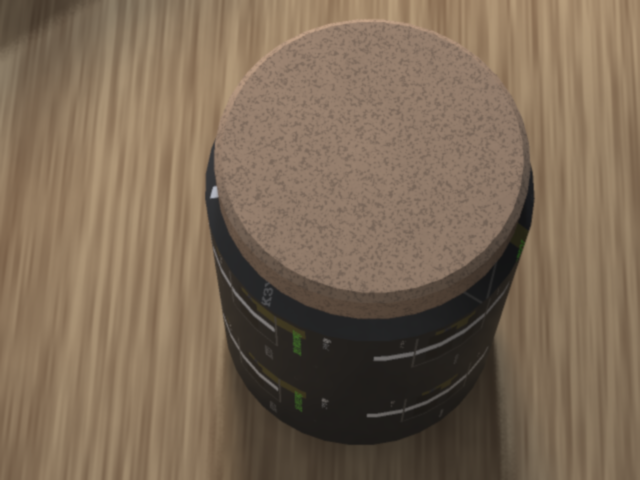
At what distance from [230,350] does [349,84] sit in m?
0.121

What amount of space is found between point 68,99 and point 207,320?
96 mm

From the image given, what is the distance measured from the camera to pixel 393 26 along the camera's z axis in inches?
15.64

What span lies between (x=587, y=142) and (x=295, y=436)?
0.474ft

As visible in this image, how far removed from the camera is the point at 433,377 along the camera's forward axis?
1.393 feet

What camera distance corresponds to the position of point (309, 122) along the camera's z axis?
0.386 meters

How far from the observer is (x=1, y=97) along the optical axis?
52.8 cm

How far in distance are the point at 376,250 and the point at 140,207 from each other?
15.9 centimetres

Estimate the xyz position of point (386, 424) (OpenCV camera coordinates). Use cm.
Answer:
(2.0, 5.5, 45.5)

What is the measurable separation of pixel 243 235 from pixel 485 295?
0.065 meters

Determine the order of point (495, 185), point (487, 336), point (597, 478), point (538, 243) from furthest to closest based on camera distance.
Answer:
point (538, 243)
point (597, 478)
point (487, 336)
point (495, 185)

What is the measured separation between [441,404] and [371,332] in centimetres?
8.3

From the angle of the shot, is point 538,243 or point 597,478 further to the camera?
point 538,243

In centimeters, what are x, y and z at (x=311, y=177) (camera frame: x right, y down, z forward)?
(-0.2, -1.6, 38.0)

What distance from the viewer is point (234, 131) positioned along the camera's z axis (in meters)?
0.385

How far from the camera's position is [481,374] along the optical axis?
0.489 metres

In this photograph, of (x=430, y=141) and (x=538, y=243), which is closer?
(x=430, y=141)

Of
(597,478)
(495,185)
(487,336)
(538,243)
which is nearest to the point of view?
(495,185)

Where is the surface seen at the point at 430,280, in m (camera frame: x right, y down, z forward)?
(0.027, 0.010, 0.369)

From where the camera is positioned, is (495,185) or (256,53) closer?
(495,185)

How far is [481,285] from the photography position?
1.270 feet

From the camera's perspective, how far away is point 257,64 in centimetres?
39.4

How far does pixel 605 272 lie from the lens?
0.503 m
